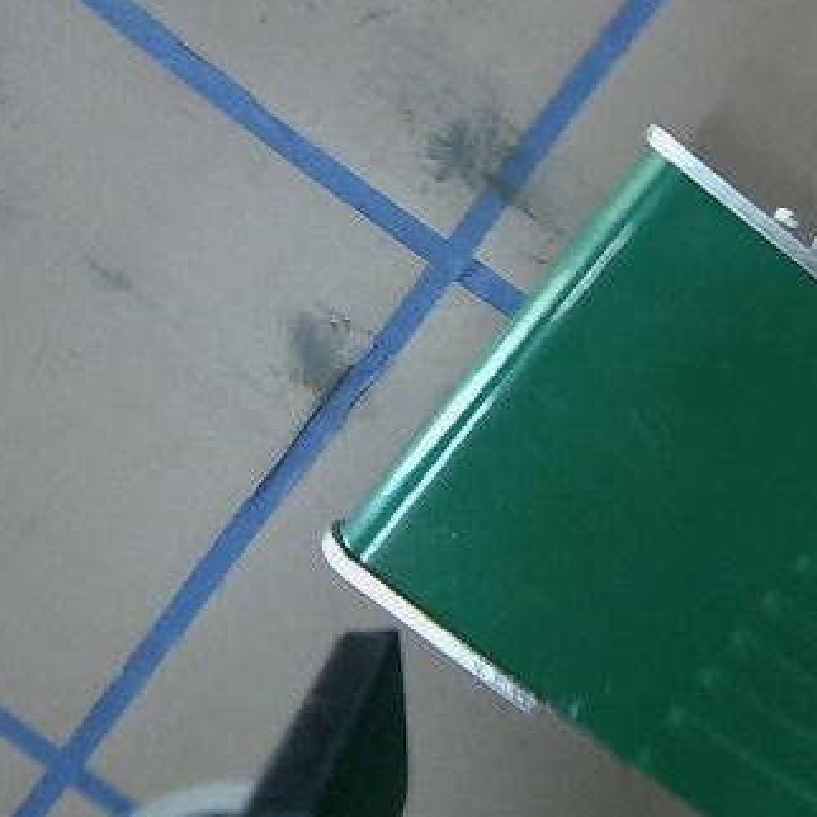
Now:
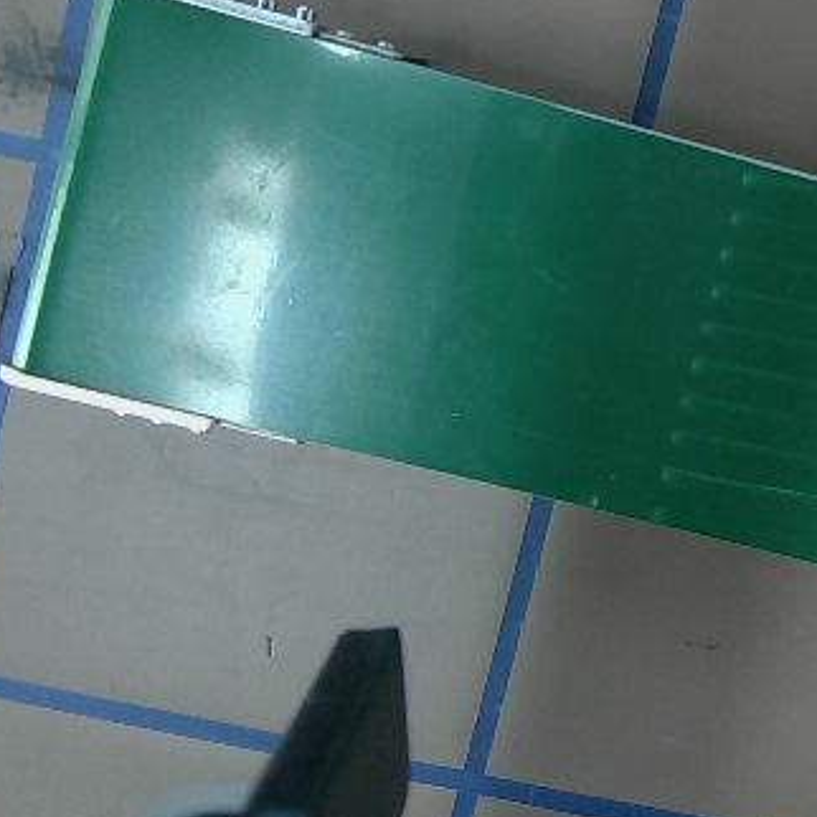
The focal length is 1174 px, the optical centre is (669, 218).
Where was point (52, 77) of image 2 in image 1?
[491, 176]
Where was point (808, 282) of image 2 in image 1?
out of view
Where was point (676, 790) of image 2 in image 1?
out of view
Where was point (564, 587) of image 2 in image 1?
out of view
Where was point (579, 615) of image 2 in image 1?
out of view
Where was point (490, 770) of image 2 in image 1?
out of view
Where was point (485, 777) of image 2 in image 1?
out of view
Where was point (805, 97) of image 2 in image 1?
out of view
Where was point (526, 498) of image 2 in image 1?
out of view
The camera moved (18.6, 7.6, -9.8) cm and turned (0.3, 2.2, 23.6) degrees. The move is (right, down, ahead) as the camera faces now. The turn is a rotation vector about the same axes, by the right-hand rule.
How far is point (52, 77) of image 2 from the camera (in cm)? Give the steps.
Match in image 1: (491, 176)
Lens distortion: small
Corrected for the turn = (491, 176) rotated by (-0.3, -2.2, -23.6) degrees = (445, 266)
Disparity in x = 445 − 52 = 393 px
Pixels from centre = 445 − 669 = -224 px
Depth = (focal length × move right − pixels from centre × move ahead) ÷ disparity = (1174 × 18.6 − (-224) × (-9.8)) ÷ 393 = (21836.4 − 2195.2) ÷ 393 = 19641.2 ÷ 393 = 50.0 cm
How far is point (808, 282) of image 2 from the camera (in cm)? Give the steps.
Match in image 1: out of view, so can't triangulate
Depth ≈ 45.6 cm
